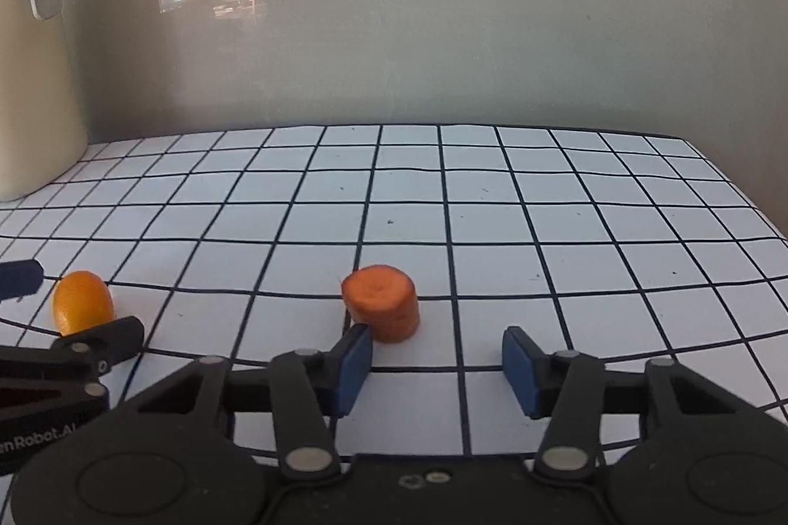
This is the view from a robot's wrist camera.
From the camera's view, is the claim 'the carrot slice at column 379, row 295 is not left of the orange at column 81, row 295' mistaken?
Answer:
no
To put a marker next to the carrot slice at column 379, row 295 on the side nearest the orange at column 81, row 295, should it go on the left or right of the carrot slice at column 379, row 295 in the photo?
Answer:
left
